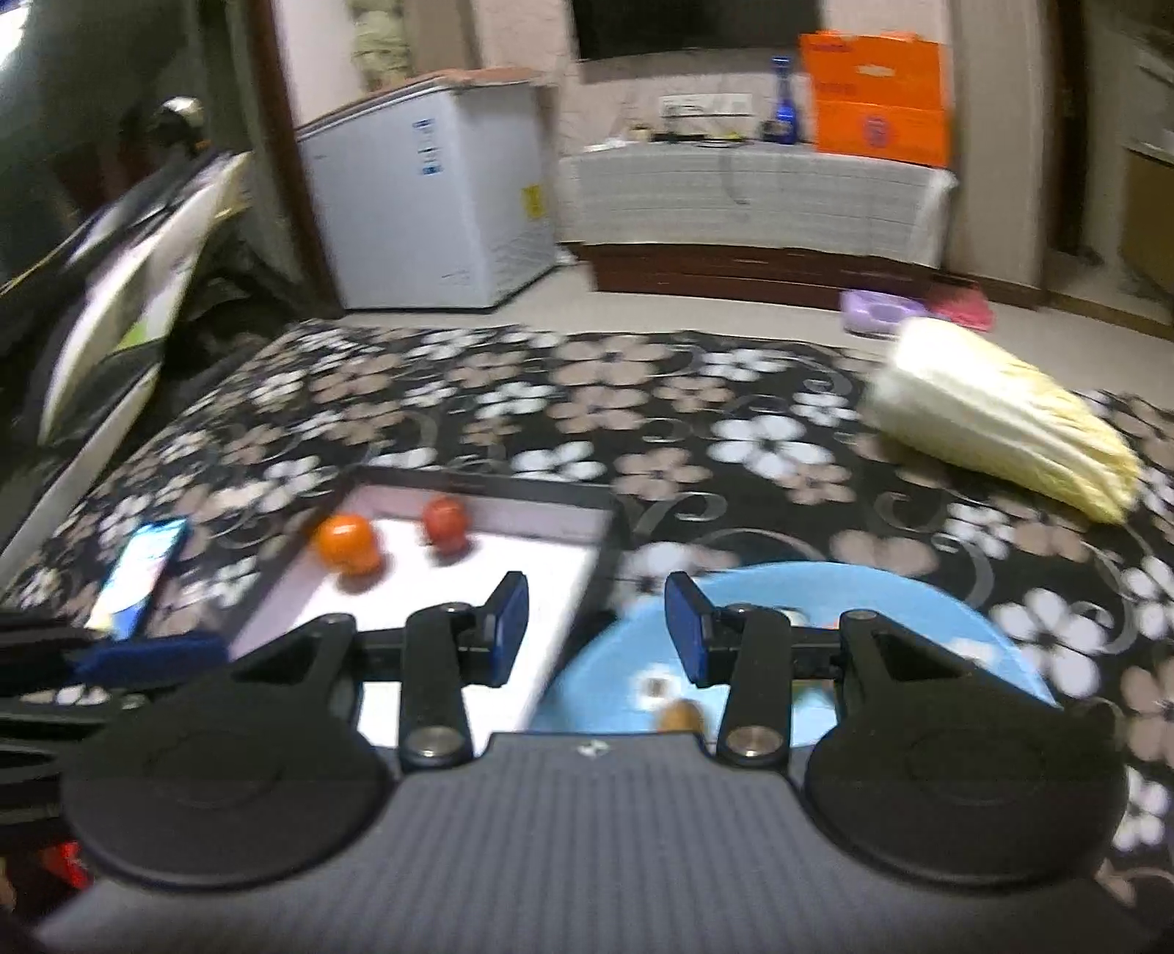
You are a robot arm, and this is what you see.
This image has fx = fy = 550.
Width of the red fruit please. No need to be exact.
~3 cm
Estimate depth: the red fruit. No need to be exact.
~29 cm
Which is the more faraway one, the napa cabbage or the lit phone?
the lit phone
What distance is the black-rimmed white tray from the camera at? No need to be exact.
~30 cm
